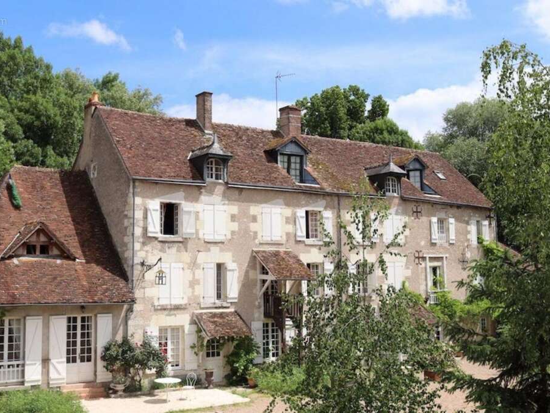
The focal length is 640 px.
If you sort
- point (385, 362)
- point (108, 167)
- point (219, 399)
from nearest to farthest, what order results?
point (385, 362), point (219, 399), point (108, 167)

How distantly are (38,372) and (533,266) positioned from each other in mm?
13182

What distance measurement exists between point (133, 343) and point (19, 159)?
1286cm

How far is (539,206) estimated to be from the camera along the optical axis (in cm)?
872

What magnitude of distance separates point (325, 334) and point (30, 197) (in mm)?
14512

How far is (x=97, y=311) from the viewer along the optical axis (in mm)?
18482

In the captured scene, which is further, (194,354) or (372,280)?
(372,280)

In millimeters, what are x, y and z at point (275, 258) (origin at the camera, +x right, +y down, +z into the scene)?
(-1, 1734, 21252)

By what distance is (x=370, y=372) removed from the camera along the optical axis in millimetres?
8228

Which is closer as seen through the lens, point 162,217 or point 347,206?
point 162,217

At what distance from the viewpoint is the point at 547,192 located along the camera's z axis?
8.30m

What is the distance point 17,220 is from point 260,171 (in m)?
8.15

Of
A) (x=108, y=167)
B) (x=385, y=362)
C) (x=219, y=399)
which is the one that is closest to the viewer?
(x=385, y=362)

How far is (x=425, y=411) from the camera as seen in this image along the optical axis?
8464mm

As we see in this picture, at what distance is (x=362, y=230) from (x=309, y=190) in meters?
13.9

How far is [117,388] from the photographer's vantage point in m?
18.0

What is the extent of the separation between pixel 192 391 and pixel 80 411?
16.0ft

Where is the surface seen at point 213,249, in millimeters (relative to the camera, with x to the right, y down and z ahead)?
(-1994, 1391, 20648)

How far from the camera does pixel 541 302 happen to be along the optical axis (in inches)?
346

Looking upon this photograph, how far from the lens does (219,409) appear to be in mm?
16420

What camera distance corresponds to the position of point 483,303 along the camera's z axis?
25955mm

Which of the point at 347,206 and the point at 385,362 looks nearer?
the point at 385,362

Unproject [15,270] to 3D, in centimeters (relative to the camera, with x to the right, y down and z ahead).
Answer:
(-723, 180, 1774)
